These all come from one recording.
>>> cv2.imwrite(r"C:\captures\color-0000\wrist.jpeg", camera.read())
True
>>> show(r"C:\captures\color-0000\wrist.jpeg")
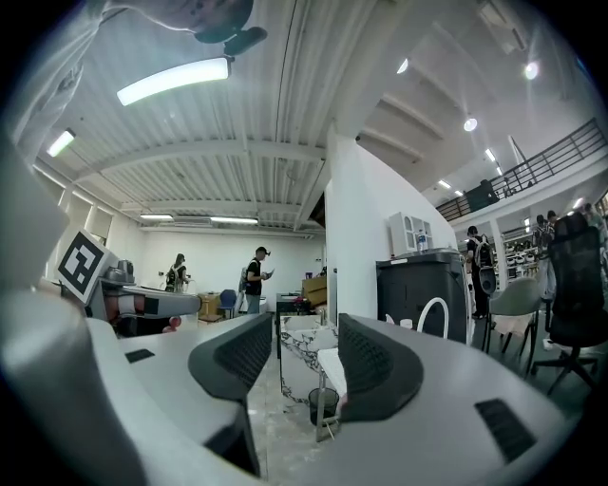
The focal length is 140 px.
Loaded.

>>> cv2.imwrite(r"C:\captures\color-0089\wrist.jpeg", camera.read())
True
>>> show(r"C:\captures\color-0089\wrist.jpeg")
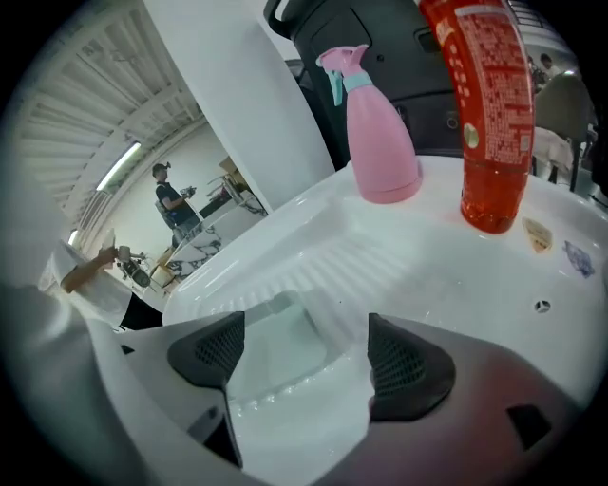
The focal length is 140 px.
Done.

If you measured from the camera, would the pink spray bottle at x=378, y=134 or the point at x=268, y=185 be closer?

The pink spray bottle at x=378, y=134.

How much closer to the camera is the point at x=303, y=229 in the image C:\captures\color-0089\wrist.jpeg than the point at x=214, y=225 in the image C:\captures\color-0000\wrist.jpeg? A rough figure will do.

13 ft.

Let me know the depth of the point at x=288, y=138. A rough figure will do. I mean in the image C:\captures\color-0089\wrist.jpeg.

1 ft.

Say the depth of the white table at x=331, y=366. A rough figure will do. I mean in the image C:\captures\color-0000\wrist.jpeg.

2 ft.

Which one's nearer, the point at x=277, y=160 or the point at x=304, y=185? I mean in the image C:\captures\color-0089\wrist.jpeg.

The point at x=277, y=160.

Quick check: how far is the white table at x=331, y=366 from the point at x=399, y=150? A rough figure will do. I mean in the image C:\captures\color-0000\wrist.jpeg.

24 ft.

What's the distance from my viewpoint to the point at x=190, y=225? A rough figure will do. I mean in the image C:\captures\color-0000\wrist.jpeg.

12 ft.

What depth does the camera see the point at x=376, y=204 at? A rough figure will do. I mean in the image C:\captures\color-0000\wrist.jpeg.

8 ft.

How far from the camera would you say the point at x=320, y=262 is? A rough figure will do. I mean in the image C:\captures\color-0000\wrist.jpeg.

15 ft.

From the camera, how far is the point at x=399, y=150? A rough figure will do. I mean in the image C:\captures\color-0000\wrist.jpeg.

16 ft.

